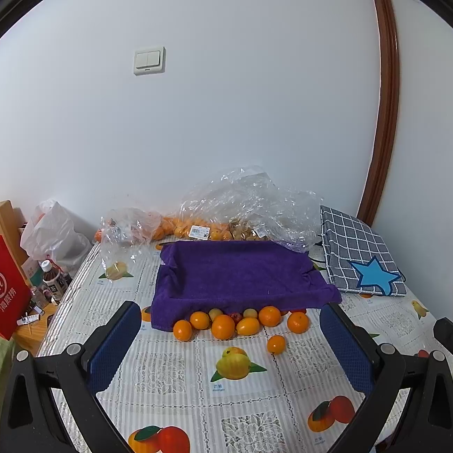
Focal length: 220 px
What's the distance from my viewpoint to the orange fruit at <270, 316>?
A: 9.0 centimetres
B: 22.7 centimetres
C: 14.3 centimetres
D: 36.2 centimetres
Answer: D
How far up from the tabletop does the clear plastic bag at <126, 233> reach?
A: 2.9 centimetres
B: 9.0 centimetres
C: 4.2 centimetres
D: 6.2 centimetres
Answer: B
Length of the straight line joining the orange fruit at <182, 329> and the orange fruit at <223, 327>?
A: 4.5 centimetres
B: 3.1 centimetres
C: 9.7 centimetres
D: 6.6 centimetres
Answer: D
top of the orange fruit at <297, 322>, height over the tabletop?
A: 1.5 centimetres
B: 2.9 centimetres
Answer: B
